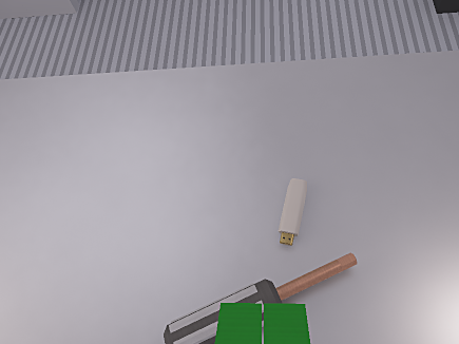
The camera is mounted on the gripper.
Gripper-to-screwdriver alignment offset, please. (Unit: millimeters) 32 millimeters left / 68 millimeters down
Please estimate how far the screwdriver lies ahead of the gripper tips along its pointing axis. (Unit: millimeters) 71 millimeters
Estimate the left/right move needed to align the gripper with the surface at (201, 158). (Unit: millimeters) 45 millimeters left
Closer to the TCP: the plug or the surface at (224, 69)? The plug
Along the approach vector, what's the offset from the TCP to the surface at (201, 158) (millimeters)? 176 millimeters
